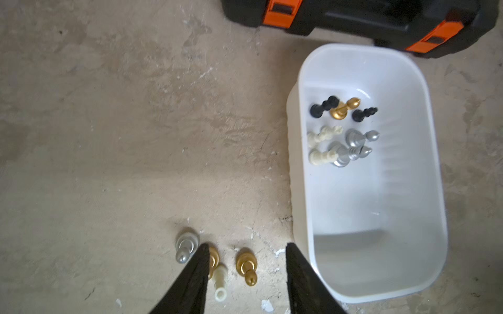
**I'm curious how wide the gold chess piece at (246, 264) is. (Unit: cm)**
2.3

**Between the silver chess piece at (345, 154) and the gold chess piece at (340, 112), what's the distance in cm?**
5.6

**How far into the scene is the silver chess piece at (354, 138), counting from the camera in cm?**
24.3

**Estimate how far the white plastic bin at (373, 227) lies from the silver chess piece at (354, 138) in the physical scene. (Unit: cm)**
12.1

